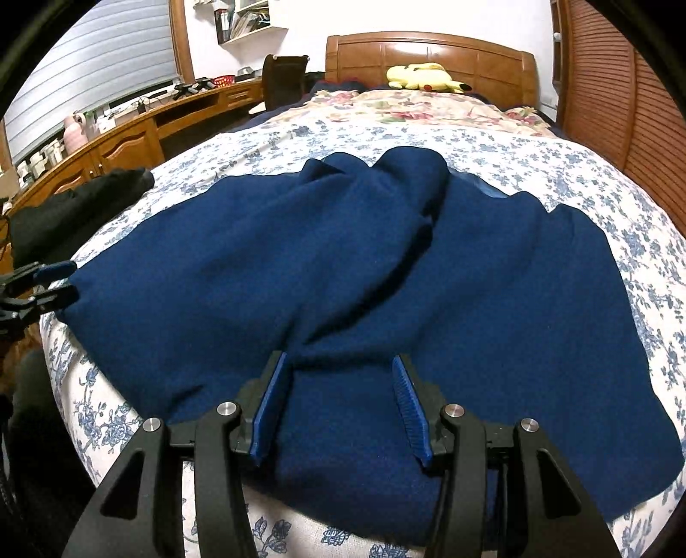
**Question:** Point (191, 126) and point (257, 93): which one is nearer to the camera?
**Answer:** Going with point (191, 126).

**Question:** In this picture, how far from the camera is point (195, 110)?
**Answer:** Close to 111.6 cm.

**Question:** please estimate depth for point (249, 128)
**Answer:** It's roughly 90.6 cm from the lens.

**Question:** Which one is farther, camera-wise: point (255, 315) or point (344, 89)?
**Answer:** Point (344, 89) is more distant.

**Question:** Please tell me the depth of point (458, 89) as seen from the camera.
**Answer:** Close to 115.6 cm.

